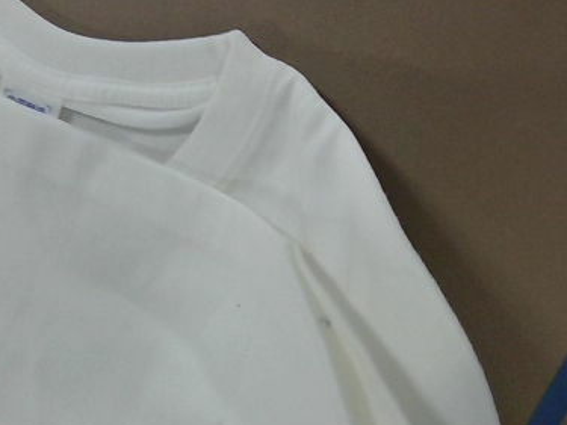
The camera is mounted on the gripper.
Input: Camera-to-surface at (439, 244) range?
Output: about 260 mm
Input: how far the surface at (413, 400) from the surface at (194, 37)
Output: about 162 mm
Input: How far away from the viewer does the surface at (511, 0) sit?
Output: about 246 mm
